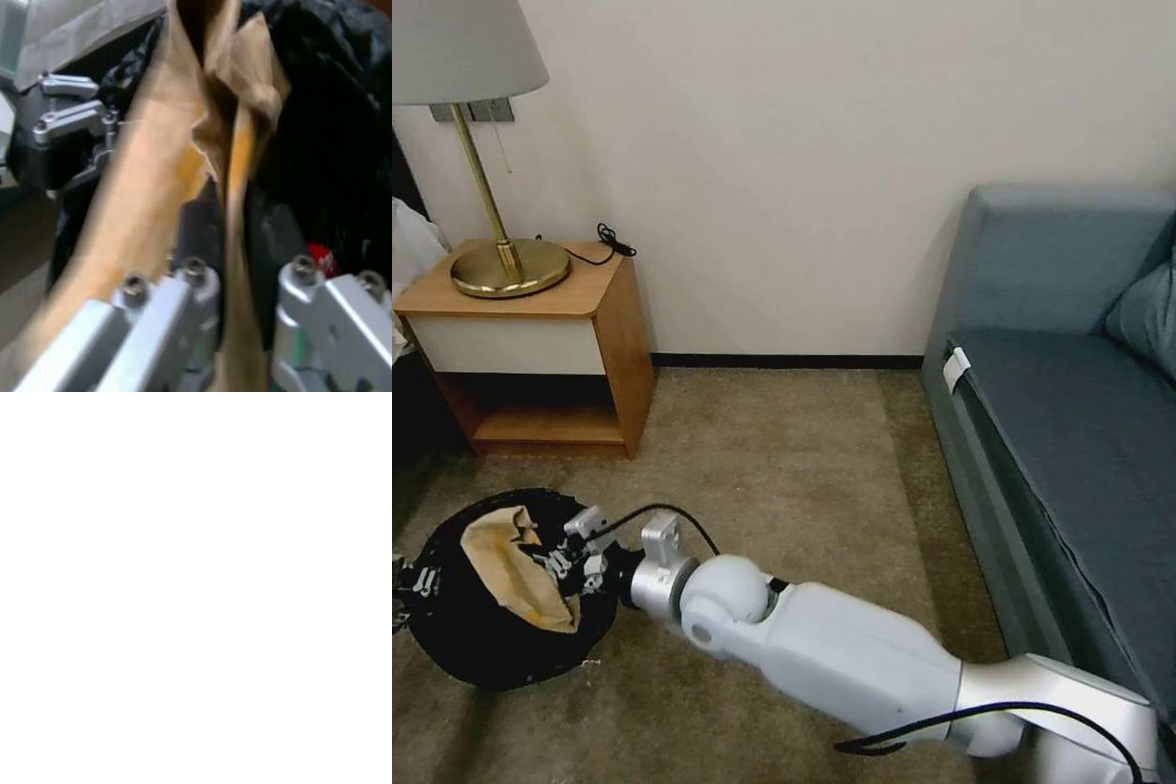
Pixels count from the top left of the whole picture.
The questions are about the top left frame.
How do pixel <123, 3> and the tan paper wrapper at <165, 136> compare, which is closer to the camera?
=> The tan paper wrapper at <165, 136>
depth of pixel <157, 203>
=> 0.146m
Which sits in front relative to the camera, pixel <178, 116> or pixel <43, 38>?
=> Pixel <178, 116>
How far from the camera would you say pixel <186, 109> is?
=> 0.151m
